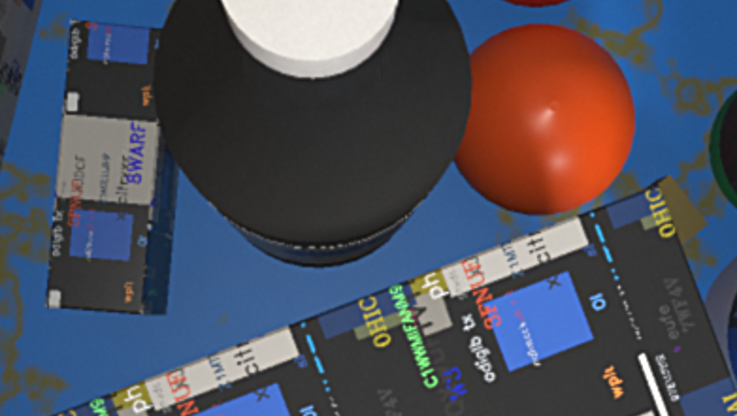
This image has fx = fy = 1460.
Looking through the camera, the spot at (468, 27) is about 54.6 cm away.
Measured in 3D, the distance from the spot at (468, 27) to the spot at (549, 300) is 22.1 cm.
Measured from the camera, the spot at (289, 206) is 33.7 cm away.
